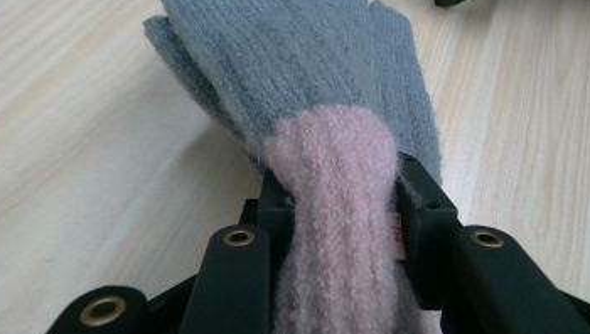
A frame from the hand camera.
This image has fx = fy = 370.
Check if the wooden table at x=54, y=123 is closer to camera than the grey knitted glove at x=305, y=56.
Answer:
nope
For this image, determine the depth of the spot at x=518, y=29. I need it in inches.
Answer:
approximately 8.7in
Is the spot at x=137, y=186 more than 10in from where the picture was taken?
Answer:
nope
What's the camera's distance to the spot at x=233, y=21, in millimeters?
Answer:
approximately 111mm
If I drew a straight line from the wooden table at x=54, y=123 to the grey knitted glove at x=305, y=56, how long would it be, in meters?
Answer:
approximately 0.101m
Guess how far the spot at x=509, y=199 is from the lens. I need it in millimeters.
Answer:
approximately 167mm
